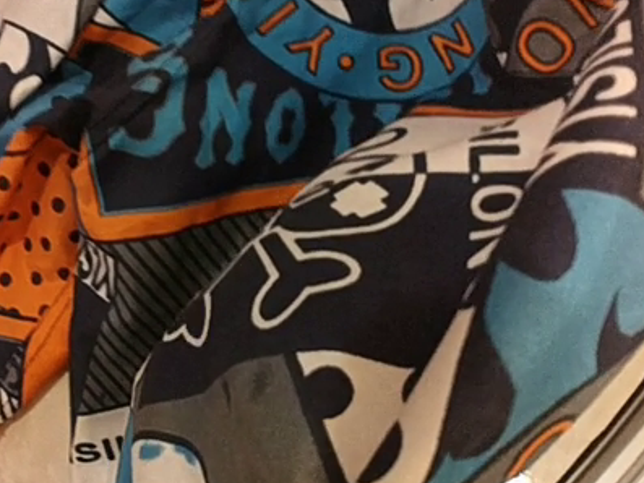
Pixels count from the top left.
From where the picture was taken, the spot at pixel (34, 289) is about 225 millimetres away.
Looking through the camera, the spot at pixel (245, 94) is about 204 millimetres away.
The distance from the spot at pixel (70, 427) to the spot at pixel (156, 230) is 107 millimetres.
The spot at pixel (70, 427) has a depth from the camera of 228 millimetres.
The distance from the camera to the spot at pixel (46, 334) is 223 millimetres.
